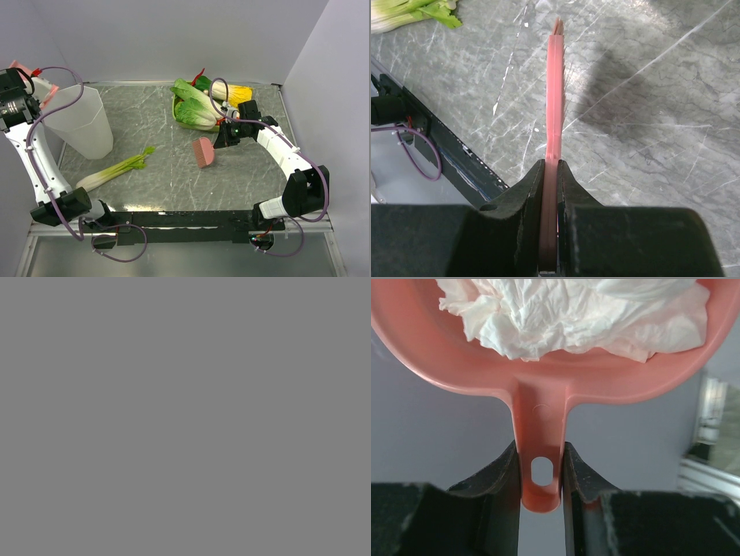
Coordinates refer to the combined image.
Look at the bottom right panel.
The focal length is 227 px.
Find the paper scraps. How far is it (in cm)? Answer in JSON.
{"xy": [567, 319], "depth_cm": 10.6}
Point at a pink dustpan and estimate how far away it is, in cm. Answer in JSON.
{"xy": [544, 388], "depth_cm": 10.5}
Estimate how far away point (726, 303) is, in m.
0.09
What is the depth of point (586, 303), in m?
0.10
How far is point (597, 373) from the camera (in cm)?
11.0
